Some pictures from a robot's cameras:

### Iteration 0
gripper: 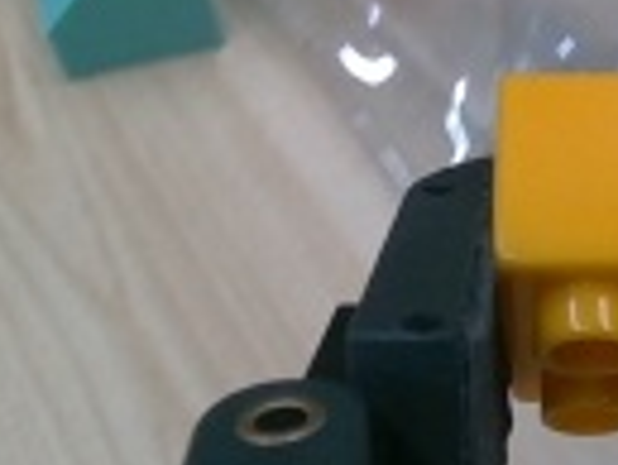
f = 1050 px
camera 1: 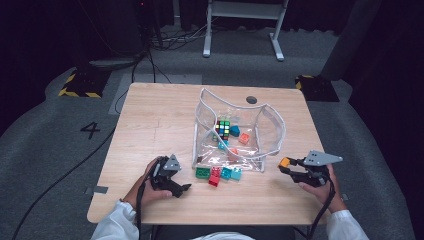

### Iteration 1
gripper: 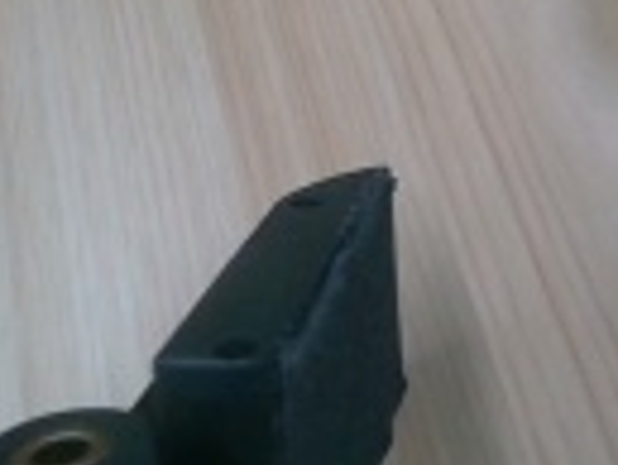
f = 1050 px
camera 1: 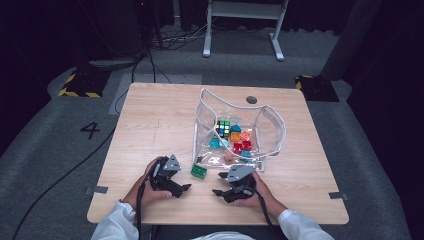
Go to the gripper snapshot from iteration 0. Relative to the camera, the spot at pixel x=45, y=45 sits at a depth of 9.1 inches.
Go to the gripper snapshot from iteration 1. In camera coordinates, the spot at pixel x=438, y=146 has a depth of 4.8 inches.
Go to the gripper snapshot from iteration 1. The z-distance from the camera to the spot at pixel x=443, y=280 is 4.4 inches.
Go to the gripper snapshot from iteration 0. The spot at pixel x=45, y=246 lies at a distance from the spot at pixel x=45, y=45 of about 2.0 inches.
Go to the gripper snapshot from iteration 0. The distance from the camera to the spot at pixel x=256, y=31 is 8.9 inches.
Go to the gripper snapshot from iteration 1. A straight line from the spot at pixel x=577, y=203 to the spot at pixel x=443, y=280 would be 0.7 inches long.
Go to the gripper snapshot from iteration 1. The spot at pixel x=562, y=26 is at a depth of 5.0 inches.
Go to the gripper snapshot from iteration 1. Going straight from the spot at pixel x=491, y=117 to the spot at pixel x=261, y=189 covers 1.1 inches.
